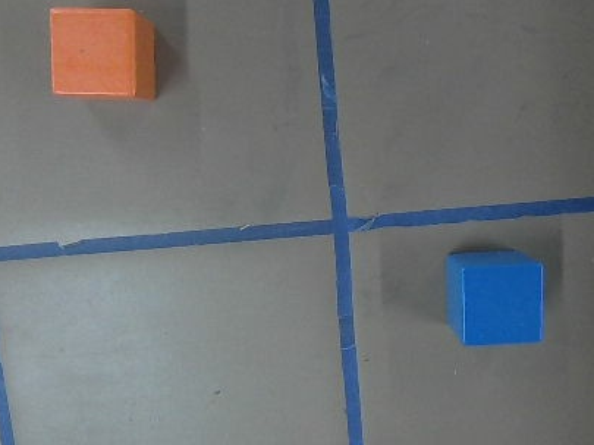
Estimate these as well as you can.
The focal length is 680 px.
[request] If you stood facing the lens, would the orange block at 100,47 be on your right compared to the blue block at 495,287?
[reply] Yes.
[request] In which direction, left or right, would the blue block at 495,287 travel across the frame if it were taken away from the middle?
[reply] Right.
